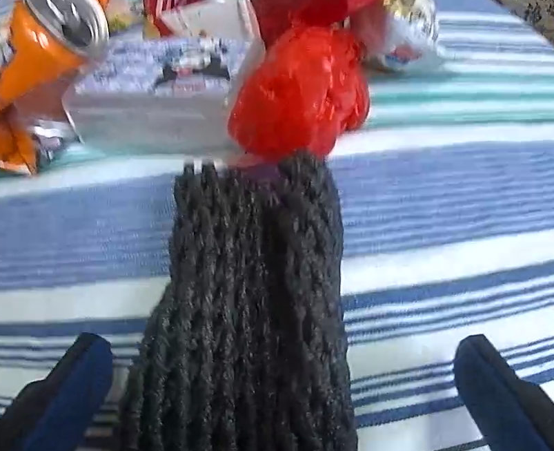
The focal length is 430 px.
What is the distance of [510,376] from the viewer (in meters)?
0.084

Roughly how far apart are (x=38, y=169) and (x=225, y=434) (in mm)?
166

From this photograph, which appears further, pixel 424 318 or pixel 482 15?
pixel 482 15

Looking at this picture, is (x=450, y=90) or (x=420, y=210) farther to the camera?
(x=450, y=90)

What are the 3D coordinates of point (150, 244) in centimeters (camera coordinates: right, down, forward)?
(-5.1, 0.8, 16.6)

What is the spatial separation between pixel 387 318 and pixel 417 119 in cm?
11.2

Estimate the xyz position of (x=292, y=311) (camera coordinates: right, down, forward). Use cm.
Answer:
(0.5, 2.6, 12.5)

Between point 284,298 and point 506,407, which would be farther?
point 284,298

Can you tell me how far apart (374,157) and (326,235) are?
2.72 inches

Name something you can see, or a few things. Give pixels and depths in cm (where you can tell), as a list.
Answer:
- clear plastic box (158, 93)
- red plastic bag (303, 85): 15.7 cm
- striped tablecloth (462, 204): 17.1 cm
- black foam net sleeve (248, 342)

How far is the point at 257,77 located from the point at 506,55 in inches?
7.73

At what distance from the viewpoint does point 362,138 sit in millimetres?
197

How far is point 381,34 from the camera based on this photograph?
18.5 cm

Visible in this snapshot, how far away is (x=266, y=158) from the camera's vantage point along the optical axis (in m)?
0.171

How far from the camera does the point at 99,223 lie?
0.568ft

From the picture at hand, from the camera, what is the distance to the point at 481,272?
5.90 inches

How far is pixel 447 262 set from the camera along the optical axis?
15.4 centimetres

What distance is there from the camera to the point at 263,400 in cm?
11.4
